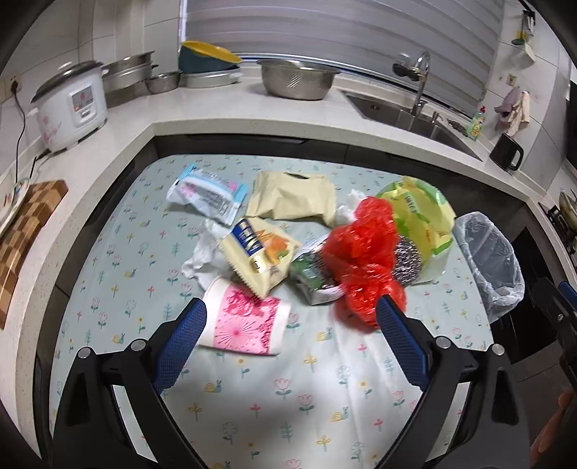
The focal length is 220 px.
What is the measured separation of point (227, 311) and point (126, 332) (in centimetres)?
14.9

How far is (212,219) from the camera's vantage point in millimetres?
332

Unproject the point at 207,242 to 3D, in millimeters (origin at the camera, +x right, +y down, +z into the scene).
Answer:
(-102, 10, 262)

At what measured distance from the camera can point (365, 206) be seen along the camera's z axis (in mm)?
220

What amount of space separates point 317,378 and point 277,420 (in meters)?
0.064

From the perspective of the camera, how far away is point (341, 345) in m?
0.224

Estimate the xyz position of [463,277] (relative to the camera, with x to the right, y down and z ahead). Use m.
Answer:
(0.308, 0.077, 0.299)

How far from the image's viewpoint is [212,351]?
8.13 inches

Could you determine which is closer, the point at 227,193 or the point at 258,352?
the point at 258,352

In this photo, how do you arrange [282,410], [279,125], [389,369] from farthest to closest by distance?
[279,125]
[389,369]
[282,410]

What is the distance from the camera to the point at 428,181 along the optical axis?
578 millimetres

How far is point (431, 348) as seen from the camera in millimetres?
66

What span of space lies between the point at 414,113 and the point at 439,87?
1.068ft

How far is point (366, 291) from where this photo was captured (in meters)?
0.216

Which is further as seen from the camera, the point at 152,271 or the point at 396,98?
the point at 396,98

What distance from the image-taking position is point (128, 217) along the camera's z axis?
320 millimetres

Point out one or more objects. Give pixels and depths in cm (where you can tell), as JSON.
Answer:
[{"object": "blue-white packet", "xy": [209, 189], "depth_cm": 31.0}, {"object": "rice cooker", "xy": [72, 108]}, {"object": "pink-and-white paper cup", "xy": [245, 321], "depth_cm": 19.6}, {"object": "chequered cutting board", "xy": [25, 231]}, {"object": "flowered tablecloth", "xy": [325, 390], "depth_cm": 19.0}, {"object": "beige bag", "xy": [292, 195], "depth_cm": 33.4}]

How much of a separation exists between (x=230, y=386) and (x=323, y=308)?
0.140 m
